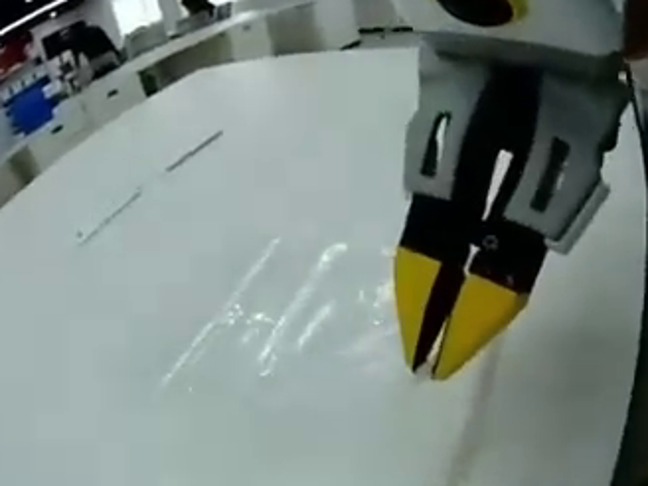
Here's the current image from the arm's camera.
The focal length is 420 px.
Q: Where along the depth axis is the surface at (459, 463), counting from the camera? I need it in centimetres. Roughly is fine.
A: Estimated at 18 cm.
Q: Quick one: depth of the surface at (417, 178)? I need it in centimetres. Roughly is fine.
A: I'd estimate 16 cm.
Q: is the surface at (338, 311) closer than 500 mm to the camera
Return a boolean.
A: True
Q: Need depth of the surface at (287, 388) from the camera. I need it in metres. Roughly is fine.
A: I'd estimate 0.24 m.
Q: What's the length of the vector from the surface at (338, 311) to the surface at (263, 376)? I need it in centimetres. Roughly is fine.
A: Straight line: 7 cm.
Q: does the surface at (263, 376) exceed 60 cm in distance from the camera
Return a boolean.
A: False
